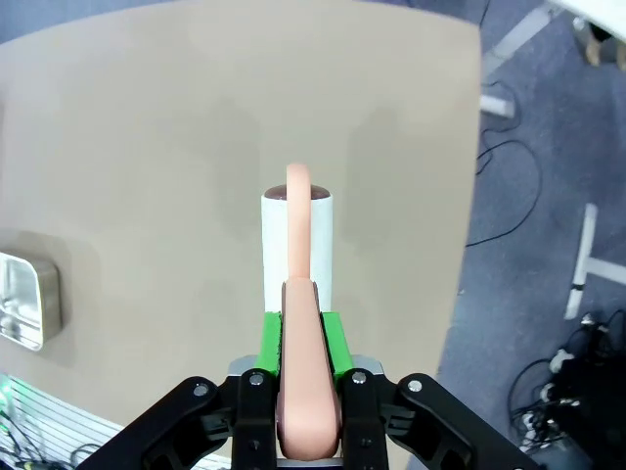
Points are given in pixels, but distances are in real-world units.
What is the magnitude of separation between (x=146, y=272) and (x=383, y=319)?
11.36 inches

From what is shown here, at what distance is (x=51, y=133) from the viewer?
39.0 centimetres

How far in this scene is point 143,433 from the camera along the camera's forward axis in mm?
78

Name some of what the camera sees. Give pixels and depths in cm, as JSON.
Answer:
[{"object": "table", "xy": [147, 147], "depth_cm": 38.3}, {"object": "roll", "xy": [274, 250], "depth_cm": 19.2}]

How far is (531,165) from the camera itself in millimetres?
1209

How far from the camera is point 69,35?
0.372 meters

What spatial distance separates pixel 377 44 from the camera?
355 mm

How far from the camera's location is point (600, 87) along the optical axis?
1140 mm

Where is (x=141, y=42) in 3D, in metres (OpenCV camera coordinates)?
(-0.223, -0.258, 0.369)

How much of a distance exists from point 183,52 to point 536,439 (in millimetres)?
1852

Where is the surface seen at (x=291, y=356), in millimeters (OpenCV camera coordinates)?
(-7, 39, 115)

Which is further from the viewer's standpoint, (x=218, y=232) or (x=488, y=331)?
(x=488, y=331)

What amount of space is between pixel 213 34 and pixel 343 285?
1.097 feet

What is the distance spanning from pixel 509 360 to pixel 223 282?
4.501ft

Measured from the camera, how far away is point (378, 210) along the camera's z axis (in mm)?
376

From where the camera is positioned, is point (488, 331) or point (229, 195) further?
point (488, 331)

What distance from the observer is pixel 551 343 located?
127.2 cm

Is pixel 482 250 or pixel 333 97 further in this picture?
pixel 482 250
